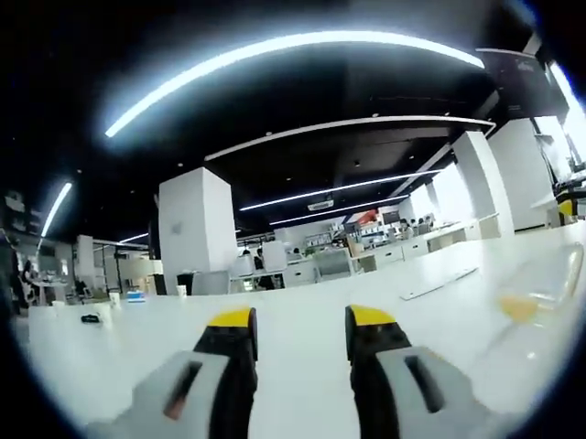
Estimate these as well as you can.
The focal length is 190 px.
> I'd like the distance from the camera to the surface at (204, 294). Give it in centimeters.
140.6 cm
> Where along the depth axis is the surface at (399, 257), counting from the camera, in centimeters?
222.4 cm
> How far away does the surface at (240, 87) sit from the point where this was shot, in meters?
1.847 m
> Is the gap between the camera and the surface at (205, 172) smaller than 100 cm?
no
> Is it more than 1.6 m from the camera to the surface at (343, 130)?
yes
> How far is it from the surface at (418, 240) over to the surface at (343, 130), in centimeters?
207.6 cm
